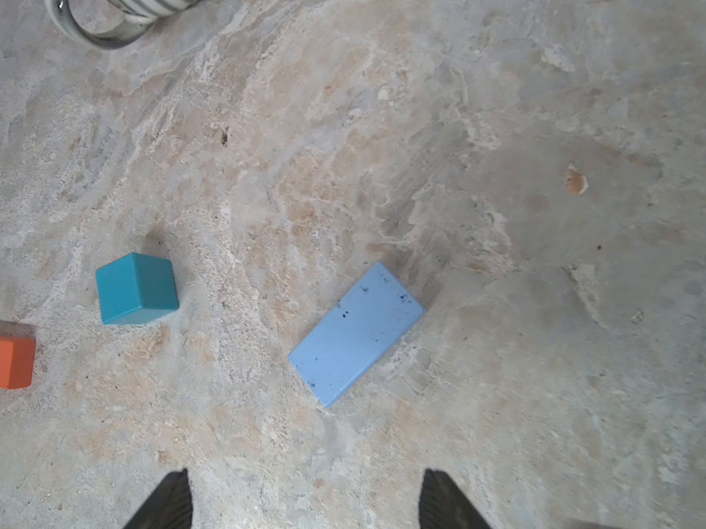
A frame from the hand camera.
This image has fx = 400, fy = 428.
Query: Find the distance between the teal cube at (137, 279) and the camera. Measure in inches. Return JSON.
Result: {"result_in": 8.4}
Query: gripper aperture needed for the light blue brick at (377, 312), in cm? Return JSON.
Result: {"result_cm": 2.8}
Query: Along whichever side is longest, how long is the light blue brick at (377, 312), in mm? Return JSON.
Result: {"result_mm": 60}
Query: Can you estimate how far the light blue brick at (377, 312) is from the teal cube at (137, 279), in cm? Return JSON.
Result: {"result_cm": 12.6}
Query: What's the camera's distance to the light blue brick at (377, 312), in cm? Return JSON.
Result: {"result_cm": 17.8}
